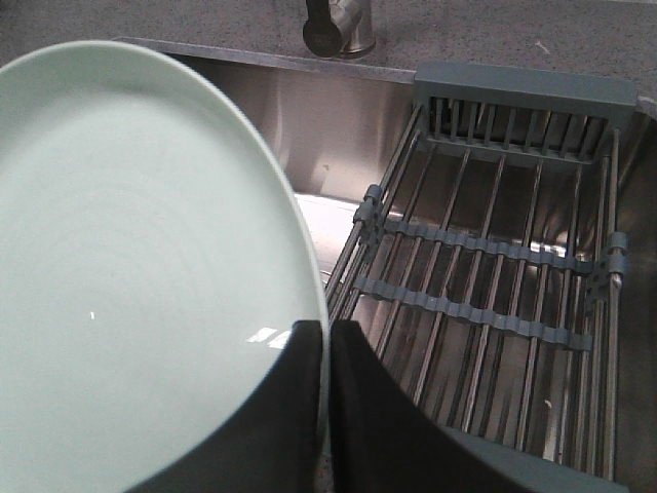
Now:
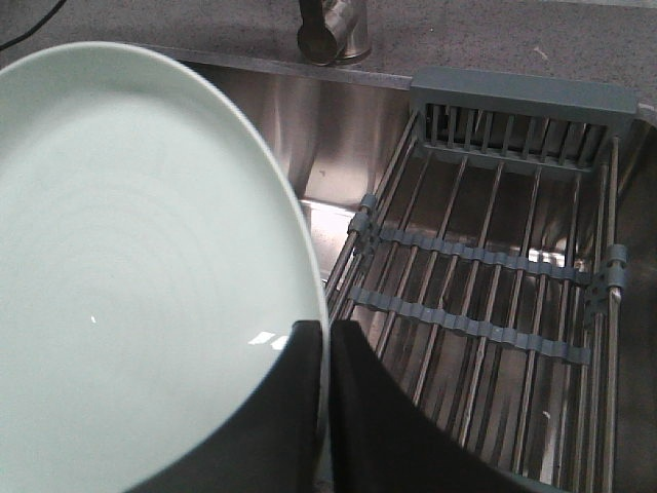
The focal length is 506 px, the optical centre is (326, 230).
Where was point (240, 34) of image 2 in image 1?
[245, 29]
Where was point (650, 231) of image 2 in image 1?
[650, 221]
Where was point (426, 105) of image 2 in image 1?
[429, 98]
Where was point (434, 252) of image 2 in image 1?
[438, 242]
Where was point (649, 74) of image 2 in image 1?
[649, 68]
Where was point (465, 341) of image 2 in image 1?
[468, 329]
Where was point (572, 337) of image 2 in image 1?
[573, 324]
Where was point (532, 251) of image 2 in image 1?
[533, 243]
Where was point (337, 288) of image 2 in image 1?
[341, 279]
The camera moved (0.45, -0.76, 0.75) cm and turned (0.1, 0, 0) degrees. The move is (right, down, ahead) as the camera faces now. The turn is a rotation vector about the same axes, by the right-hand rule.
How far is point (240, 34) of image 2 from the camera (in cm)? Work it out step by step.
Match in image 1: (245, 29)
Lens distortion: small
Without the rotation = (245, 29) rotated by (-0.1, 0, 0) degrees = (245, 30)
Shift in x = 245 − 240 = 5 px, too small to triangulate
Depth ≈ 58.9 cm
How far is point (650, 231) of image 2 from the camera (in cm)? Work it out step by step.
Match in image 1: (650, 221)
Lens distortion: small
Without the rotation = (650, 221) rotated by (-0.1, 0, 0) degrees = (650, 222)
Shift in y = 222 − 231 = -9 px, too small to triangulate
Depth ≈ 37.3 cm
